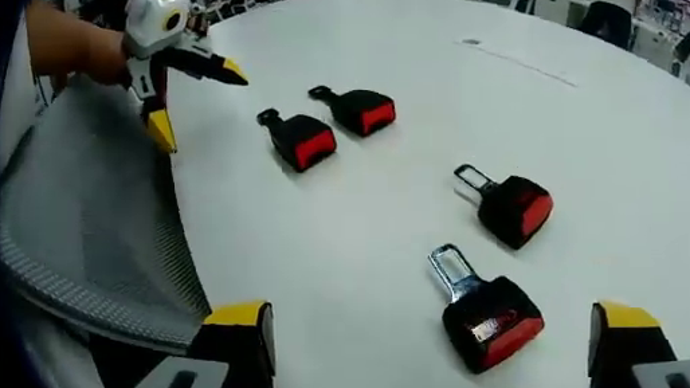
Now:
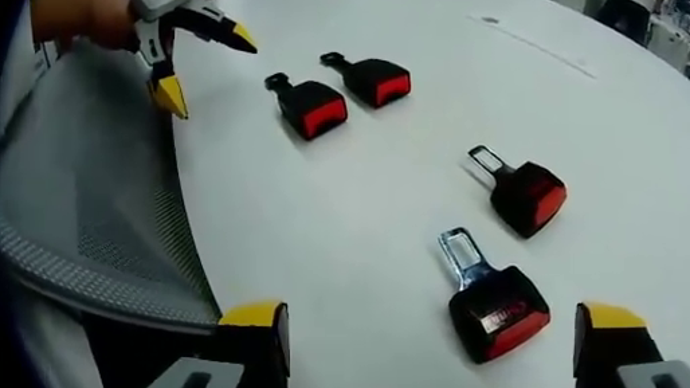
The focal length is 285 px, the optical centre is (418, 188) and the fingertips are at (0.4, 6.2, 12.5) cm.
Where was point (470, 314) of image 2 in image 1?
[463, 326]
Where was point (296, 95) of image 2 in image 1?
[286, 130]
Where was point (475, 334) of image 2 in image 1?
[470, 344]
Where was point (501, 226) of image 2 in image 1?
[490, 239]
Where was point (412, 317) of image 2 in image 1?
[406, 332]
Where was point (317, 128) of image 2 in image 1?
[308, 160]
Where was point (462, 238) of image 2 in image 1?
[451, 253]
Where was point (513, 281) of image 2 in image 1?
[503, 290]
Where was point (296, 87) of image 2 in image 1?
[286, 122]
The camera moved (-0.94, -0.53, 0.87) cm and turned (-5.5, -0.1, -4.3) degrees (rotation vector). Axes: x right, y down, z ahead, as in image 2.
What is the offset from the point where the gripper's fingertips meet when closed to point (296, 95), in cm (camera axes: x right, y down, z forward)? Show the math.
Match in image 1: (286, 130)
Lens distortion: too large to triangulate
Depth by eye ≈ 25.3 cm
Right of the camera ≈ -12.1 cm
Down from the camera ≈ -9.1 cm
Offset = (right, down, depth) - fingertips = (-12.1, -9.1, 25.3) - (0.4, 6.2, 12.5) = (-12.5, -15.3, 12.8) cm
Would closing now pinch that exact spot? no
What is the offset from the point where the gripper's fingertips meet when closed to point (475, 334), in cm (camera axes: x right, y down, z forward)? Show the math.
Match in image 1: (470, 344)
Lens distortion: too large to triangulate
Depth by eye ≈ 14.0 cm
Right of the camera ≈ 3.2 cm
Down from the camera ≈ 8.1 cm
Offset = (right, down, depth) - fingertips = (3.2, 8.1, 14.0) - (0.4, 6.2, 12.5) = (2.8, 1.9, 1.5) cm
Would closing now pinch that exact spot? no
